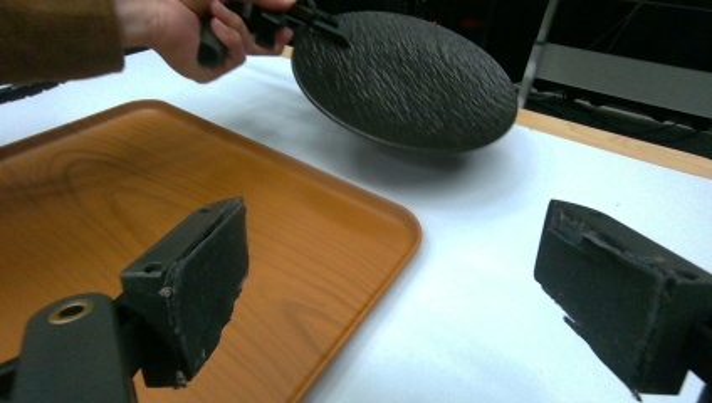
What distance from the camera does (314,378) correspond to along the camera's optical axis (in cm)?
18.6

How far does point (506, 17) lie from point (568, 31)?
0.28 m

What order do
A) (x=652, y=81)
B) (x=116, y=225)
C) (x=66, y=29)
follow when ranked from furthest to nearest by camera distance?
(x=652, y=81), (x=116, y=225), (x=66, y=29)

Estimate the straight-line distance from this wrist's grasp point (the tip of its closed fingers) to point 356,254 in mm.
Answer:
159

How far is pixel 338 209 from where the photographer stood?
0.30 metres

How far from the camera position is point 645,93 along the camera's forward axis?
145.5cm

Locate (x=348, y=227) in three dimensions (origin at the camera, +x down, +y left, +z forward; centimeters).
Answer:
(2.1, 0.5, 28.9)

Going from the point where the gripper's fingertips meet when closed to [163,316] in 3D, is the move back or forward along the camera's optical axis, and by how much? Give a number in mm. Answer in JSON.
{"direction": "back", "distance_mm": 48}

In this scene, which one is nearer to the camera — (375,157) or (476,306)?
(476,306)

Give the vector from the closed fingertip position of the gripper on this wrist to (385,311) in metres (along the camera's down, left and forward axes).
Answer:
(0.064, -0.010, 0.122)

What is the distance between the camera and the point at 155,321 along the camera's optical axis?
6.5 cm

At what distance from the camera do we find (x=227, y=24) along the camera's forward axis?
0.946 ft

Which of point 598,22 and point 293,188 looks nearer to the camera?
point 293,188

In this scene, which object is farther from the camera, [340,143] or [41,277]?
[340,143]

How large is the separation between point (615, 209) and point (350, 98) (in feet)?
0.83

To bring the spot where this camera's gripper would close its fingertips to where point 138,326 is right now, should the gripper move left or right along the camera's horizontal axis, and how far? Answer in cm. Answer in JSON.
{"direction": "left", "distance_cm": 4.8}

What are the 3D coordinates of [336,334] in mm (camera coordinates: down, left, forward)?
(80, 11, 219)

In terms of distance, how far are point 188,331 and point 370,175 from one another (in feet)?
0.95

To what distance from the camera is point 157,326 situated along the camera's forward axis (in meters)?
0.07

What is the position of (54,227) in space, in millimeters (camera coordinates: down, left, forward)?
(20, 233, 280)

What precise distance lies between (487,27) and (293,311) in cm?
172.3

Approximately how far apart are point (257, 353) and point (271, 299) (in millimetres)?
36

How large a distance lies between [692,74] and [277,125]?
165.5 cm

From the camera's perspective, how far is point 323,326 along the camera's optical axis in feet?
0.73

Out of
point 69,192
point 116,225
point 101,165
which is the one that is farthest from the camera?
point 101,165

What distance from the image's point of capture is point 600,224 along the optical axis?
0.08m

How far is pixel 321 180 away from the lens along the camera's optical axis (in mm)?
326
